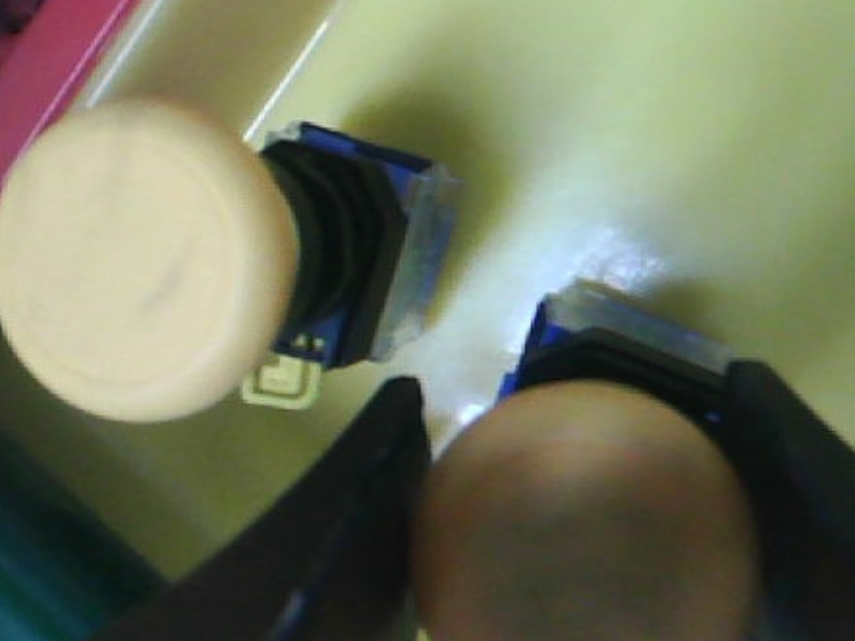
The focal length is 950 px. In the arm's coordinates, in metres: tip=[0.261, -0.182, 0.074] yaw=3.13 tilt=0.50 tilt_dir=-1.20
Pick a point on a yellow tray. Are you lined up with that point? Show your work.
Yellow tray: pixel (794, 45)
Where the gripper would land: (591, 447)
Offset right in the picture ≈ 0.028 m
Offset up in the picture ≈ 0.062 m
Picture right, in the arm's axes = (cos(yaw), sin(yaw)) = (cos(3.13), sin(3.13)) = (-1.000, 0.012)
Picture up, in the arm's axes = (-sin(yaw), cos(yaw)) = (-0.012, -1.000)
Move = offset right · picture right + offset up · picture up = 0.028 · (-1.000, 0.012) + 0.062 · (-0.012, -1.000) = (-0.029, -0.062) m
Goal = tip + move = (0.261, -0.182) + (-0.029, -0.062) = (0.232, -0.244) m
Distance to move = √((-0.029)² + (-0.062)²) = 0.068 m
Lined up (within 0.02 m)? 0.068 ≥ 0.02, so no
